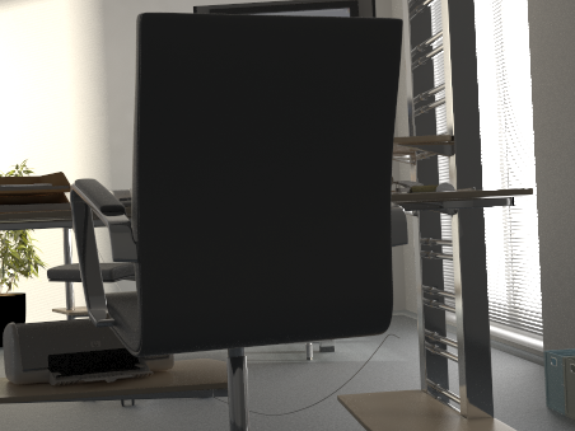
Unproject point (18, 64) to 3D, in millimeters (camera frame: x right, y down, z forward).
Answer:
(-1755, -989, 7427)

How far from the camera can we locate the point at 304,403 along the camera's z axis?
4.18m

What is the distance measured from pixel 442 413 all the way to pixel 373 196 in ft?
3.71

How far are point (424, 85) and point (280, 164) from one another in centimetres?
149

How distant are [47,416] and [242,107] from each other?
8.30 ft

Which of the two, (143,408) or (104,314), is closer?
(104,314)

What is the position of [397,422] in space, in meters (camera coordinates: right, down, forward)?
(0.29, 0.55, 2.96)

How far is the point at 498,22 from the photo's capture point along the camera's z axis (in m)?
5.64

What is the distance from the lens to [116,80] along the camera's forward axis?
7496 mm

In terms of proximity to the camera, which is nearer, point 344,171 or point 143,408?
point 344,171

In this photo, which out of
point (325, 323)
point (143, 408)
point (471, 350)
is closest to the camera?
point (325, 323)

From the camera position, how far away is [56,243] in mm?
7444

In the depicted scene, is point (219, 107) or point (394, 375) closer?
point (219, 107)

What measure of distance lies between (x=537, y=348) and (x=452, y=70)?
239cm

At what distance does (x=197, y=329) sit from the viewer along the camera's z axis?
2016 millimetres

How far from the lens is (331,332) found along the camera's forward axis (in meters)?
2.12

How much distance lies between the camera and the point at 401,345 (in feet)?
19.3

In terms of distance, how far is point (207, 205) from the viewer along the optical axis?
201 cm

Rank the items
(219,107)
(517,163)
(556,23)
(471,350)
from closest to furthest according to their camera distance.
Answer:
(219,107) → (471,350) → (556,23) → (517,163)

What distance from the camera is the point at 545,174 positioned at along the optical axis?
4790 mm

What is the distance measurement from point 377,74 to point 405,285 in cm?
572

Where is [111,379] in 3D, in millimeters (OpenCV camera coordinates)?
(-455, 424, 2929)

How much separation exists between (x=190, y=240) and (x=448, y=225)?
190 inches
